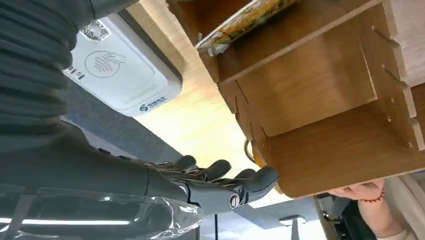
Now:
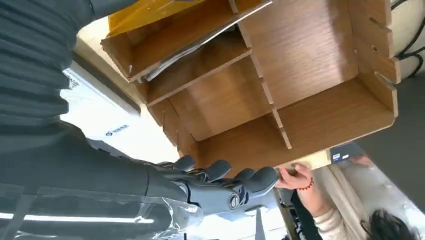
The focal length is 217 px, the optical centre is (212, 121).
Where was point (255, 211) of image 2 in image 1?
[291, 221]
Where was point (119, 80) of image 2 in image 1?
[159, 36]
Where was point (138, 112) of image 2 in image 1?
[180, 82]
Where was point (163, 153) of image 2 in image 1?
[205, 141]
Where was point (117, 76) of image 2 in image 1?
[157, 32]
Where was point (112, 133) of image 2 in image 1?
[146, 107]
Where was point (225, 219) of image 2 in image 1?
[258, 226]
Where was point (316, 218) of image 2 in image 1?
[381, 239]
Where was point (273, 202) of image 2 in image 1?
[313, 213]
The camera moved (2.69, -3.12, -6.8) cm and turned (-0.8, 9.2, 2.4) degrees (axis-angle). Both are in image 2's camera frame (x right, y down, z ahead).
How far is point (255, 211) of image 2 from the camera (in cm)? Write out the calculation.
In image 1: (291, 221)
Lens distortion: small
Corrected for the turn = (291, 221) rotated by (0.8, -9.2, -2.4) degrees = (257, 210)
Shift in x = 257 - 255 = 2 px, too small to triangulate
Depth ~ 349.9 cm
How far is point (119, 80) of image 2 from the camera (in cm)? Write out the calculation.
In image 1: (159, 36)
Lens distortion: small
Corrected for the turn = (159, 36) rotated by (0.8, -9.2, -2.4) degrees = (116, 31)
Shift in y = 31 - 80 = -49 px
Pixels from centre = 31 - 121 = -90 px
Depth = (focal length * move down - pixels from centre * move ahead) / shift = (217 * (-3.12) - (-90) * (-6.8)) / (-49) = (-677.04 - 612) / (-49) = -1289.04 / (-49) = 26.3 cm
